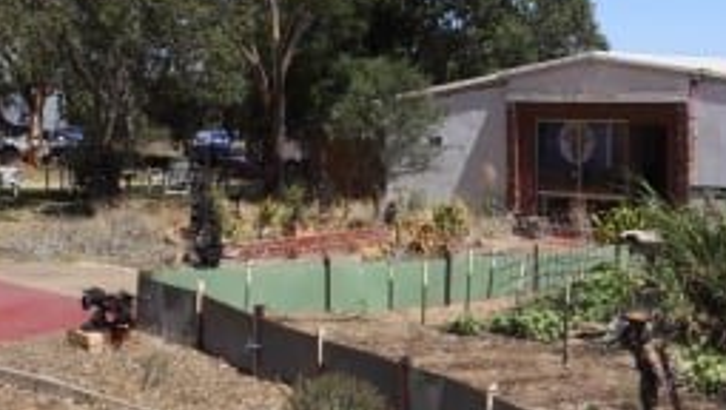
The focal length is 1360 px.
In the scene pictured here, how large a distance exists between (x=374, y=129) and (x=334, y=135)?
1079 millimetres

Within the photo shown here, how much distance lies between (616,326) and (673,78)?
12.1 m

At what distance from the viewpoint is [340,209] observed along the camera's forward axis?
87.2ft

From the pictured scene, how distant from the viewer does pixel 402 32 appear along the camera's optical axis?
39.9 metres

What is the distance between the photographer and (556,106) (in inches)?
1051

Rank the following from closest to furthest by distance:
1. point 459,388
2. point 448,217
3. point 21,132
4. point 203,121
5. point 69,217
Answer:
1. point 459,388
2. point 448,217
3. point 69,217
4. point 203,121
5. point 21,132

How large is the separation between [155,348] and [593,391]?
486 centimetres

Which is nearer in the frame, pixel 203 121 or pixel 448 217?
pixel 448 217

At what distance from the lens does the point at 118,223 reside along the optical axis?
2502 cm

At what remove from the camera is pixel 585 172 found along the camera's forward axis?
89.0ft

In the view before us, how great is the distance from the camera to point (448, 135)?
28.5 metres

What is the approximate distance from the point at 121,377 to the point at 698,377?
520cm

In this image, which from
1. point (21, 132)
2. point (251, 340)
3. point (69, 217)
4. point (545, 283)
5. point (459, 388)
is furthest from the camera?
point (21, 132)

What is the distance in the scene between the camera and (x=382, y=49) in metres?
39.5

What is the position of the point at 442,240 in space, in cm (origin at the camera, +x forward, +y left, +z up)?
(2190, -129, -57)

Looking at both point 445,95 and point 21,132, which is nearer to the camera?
point 445,95

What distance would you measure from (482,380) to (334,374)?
173cm

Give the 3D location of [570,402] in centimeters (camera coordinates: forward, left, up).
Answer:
(1057, -162, -155)

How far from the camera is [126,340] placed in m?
14.3

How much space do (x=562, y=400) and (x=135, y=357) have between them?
4.70 m

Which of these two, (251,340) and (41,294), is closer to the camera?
(251,340)

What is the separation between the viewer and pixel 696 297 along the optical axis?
12.2m

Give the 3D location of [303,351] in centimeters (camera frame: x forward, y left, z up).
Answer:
(1151, 48, -122)
